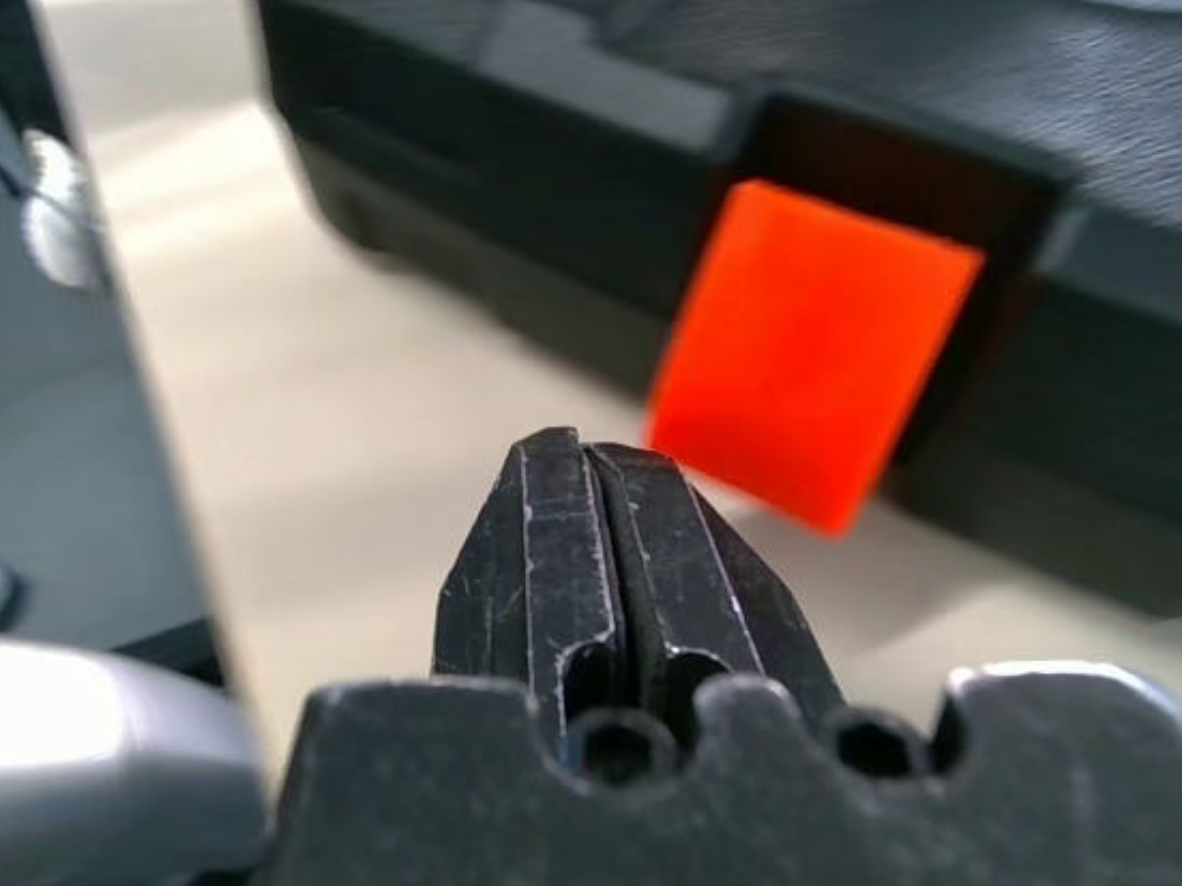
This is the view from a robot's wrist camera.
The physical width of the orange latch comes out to 1.2 inches.
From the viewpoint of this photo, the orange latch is 4.2 inches away.
